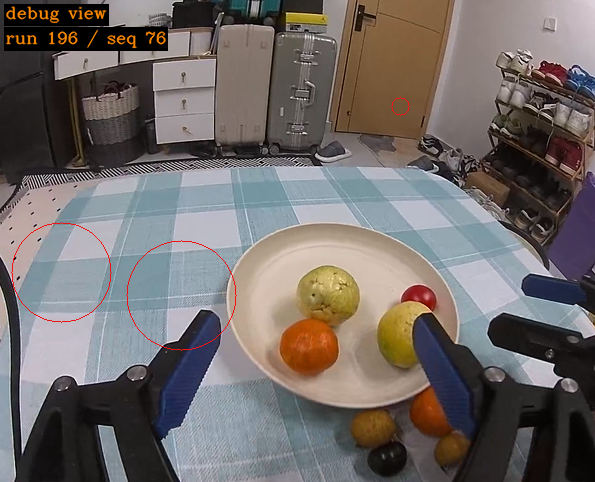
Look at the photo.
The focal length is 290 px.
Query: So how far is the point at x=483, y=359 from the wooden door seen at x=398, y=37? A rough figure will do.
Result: 2.40 metres
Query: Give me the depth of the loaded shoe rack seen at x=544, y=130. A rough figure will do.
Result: 1.11 metres
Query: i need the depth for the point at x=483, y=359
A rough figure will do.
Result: 0.21 metres
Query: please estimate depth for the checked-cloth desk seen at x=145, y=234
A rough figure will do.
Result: 0.31 metres
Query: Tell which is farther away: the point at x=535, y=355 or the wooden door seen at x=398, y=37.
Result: The wooden door seen at x=398, y=37
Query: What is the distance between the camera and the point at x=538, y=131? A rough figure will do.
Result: 1.14 metres
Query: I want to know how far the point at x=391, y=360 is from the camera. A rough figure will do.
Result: 0.19 metres
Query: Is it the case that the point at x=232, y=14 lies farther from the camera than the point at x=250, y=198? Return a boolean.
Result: True
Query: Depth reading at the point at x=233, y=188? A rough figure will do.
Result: 0.40 metres
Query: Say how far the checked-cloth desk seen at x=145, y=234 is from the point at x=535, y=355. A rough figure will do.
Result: 0.37 metres
